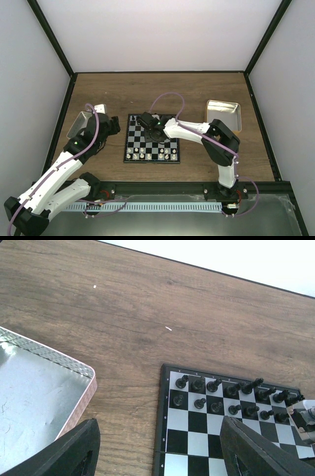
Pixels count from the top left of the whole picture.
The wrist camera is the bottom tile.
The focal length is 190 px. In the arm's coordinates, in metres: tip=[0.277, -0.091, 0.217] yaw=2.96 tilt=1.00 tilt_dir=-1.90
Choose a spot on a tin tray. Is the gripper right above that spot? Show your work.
Tin tray: at (29, 387)
Going straight down, the gripper lands at: (126, 459)
Error right in the image: about -0.151 m
Error up in the image: about 0.092 m
Image right, in the arm's axes = (cos(yaw), sin(yaw)) = (cos(2.96), sin(2.96)) = (-0.984, 0.181)
Image up, in the arm's axes = (-sin(yaw), cos(yaw)) = (-0.181, -0.984)
Move = error right * image right + error up * image up = -0.151 * (-0.984, 0.181) + 0.092 * (-0.181, -0.984) = (0.132, -0.118) m
Goal = tip + move = (0.277, -0.091) + (0.132, -0.118) = (0.409, -0.209) m
Length of the move = sqrt(0.132^2 + (-0.118)^2) = 0.177 m
Lined up (within 0.02 m)? 0.177 >= 0.02, so no
